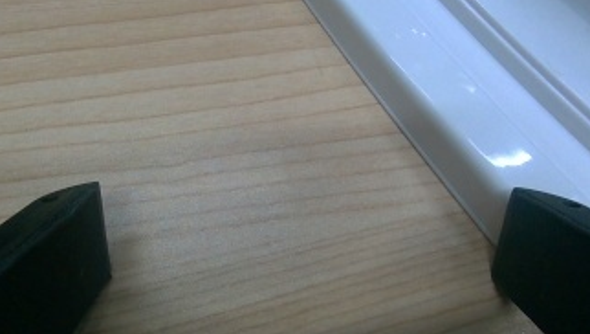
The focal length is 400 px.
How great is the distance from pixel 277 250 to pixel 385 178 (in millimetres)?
36

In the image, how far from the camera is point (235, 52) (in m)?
0.127

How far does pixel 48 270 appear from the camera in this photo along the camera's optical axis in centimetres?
6.1

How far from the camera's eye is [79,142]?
108mm

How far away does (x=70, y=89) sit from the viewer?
11.6 centimetres

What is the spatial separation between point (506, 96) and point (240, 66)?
0.075m

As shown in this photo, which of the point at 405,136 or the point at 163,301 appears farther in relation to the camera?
the point at 405,136

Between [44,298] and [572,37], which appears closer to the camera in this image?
[44,298]

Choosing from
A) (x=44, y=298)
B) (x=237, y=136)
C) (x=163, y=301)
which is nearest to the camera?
(x=44, y=298)

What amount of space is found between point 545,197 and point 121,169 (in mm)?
100

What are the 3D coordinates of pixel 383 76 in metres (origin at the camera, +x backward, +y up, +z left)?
(-0.122, 0.027, -0.026)

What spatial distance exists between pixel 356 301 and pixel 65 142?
0.294ft

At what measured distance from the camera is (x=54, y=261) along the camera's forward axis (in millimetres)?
63

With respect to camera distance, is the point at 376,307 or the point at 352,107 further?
the point at 352,107

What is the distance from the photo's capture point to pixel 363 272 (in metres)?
0.098

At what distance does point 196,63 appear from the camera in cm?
12.4

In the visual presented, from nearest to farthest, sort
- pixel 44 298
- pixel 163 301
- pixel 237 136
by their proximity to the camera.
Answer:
1. pixel 44 298
2. pixel 163 301
3. pixel 237 136

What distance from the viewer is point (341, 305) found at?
0.094 meters

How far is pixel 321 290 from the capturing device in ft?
0.311

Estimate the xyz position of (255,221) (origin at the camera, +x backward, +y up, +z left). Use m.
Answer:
(-0.102, -0.014, 0.010)

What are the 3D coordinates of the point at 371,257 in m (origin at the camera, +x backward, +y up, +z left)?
(-0.099, -0.023, -0.019)

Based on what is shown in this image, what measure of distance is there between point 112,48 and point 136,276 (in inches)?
2.93

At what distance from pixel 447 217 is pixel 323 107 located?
0.046 metres
